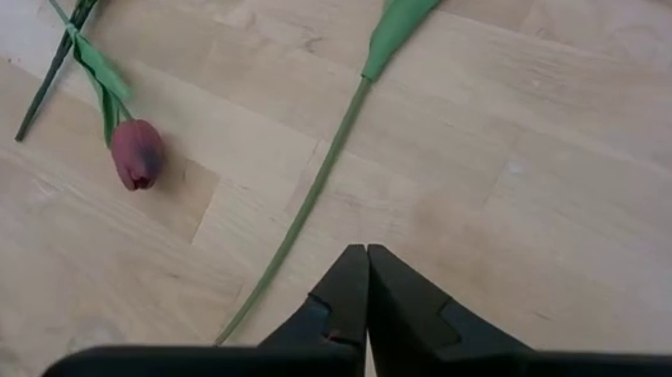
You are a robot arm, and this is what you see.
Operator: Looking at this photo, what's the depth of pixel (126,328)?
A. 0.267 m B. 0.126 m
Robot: A.
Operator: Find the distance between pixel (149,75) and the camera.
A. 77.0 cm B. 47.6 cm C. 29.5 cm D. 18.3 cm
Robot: C.
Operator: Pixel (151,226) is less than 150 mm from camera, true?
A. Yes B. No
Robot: B.
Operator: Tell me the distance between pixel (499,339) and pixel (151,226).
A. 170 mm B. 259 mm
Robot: B.
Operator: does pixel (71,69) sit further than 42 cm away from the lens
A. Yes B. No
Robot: B.
